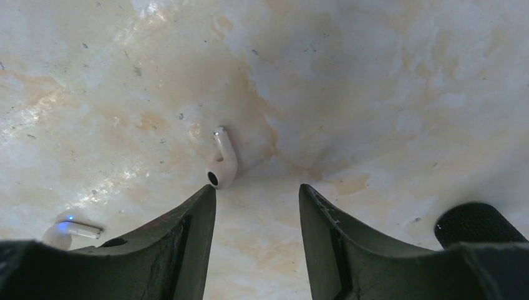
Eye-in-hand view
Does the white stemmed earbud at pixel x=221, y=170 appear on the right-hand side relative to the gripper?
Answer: Nope
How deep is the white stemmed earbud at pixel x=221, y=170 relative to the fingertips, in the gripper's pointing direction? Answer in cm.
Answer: 0.7 cm
